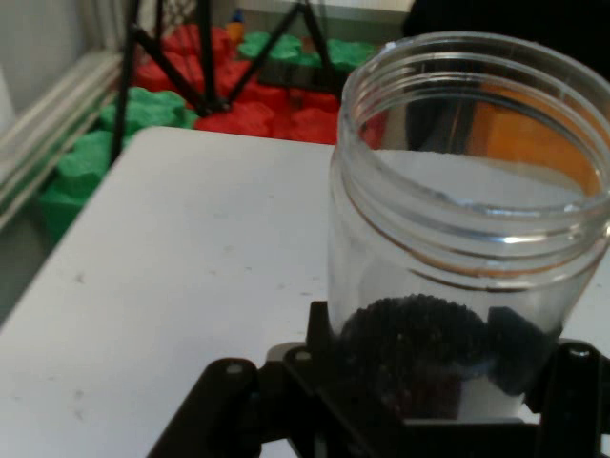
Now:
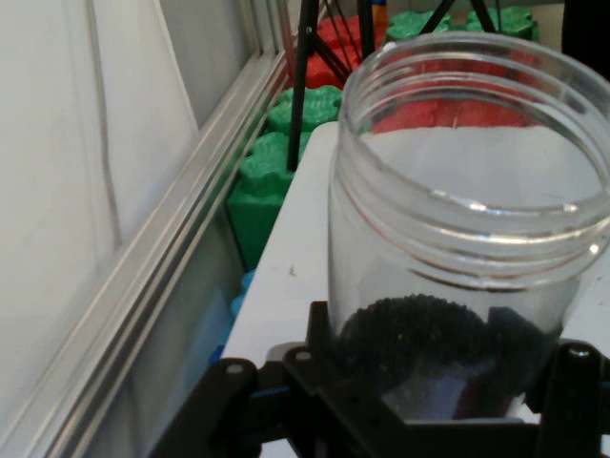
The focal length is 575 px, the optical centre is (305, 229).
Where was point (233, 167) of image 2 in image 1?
[48, 162]
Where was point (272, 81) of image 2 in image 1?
[108, 78]
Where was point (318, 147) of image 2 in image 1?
[141, 150]
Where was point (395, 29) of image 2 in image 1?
[246, 46]
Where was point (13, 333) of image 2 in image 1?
out of view
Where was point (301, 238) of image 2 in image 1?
[101, 242]
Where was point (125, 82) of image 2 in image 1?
out of view
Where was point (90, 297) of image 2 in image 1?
out of view
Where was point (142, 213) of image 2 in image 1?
out of view
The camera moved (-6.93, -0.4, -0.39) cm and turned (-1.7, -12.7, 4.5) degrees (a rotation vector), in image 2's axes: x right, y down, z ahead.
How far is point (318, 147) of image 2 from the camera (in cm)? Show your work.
Same point in image 1: (141, 150)
Lens distortion: small
Without the rotation = (141, 150) rotated by (1.7, 12.7, -4.5) degrees = (266, 144)
Parallax in x = 266 - 318 = -52 px
Pixels from centre = 266 - 305 = -39 px
Depth = (focal length * move right - pixels from centre * move ahead) / parallax = (575 * (-6.93) - (-39) * (-0.39)) / (-52) = (-3984.75 - 15.21) / (-52) = -3999.96 / (-52) = 76.9 cm
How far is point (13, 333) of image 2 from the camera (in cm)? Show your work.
Same point in image 1: out of view, so can't triangulate
Estimated depth ~ 56.0 cm
